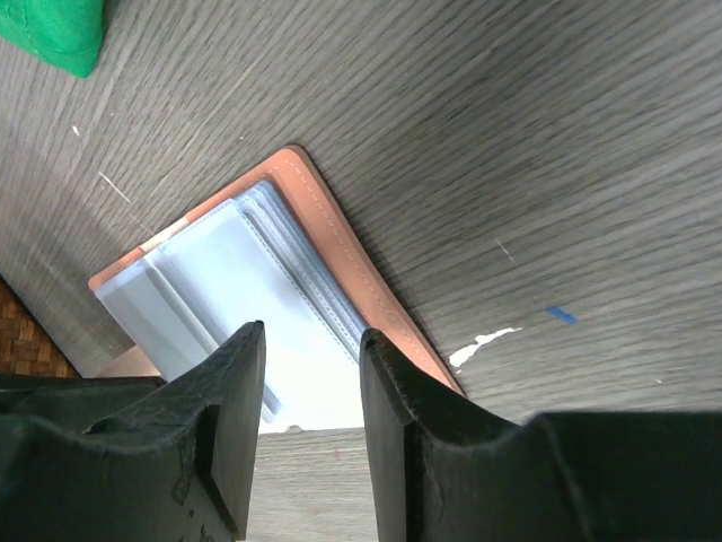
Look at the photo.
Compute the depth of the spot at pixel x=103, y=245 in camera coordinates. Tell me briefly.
It's roughly 8.4 inches from the lens.
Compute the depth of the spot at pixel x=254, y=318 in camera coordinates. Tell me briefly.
It's roughly 7.0 inches from the lens.
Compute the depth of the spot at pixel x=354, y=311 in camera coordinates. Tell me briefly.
It's roughly 6.2 inches from the lens.
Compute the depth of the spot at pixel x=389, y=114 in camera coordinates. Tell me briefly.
It's roughly 4.7 inches from the lens.
